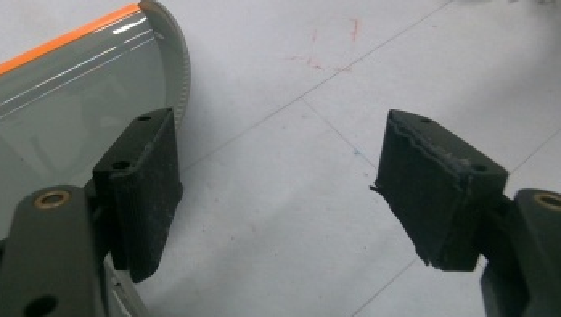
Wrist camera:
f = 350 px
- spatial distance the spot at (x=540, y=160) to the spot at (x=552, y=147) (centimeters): 1.0
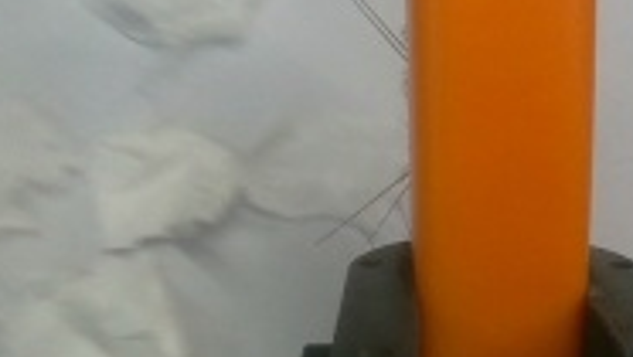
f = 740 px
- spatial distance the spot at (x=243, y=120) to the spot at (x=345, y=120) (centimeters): 3.3
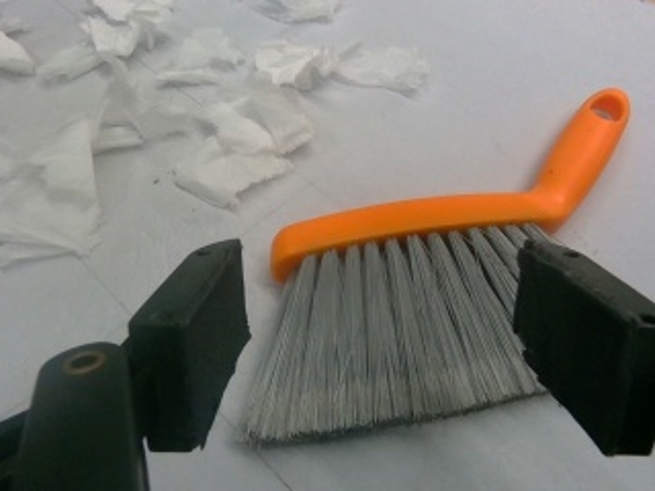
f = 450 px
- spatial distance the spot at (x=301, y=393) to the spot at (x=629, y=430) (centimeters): 9.1
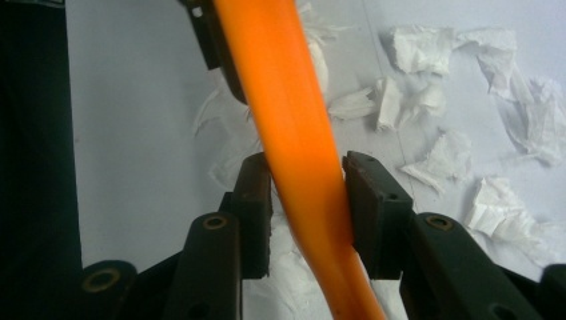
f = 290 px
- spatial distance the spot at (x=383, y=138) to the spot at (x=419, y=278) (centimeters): 13.7
